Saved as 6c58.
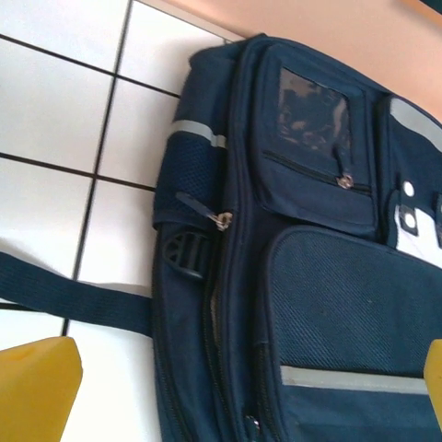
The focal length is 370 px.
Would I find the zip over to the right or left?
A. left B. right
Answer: B
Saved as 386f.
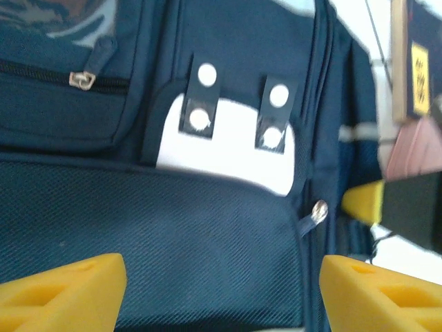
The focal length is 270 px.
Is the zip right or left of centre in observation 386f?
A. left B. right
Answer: A
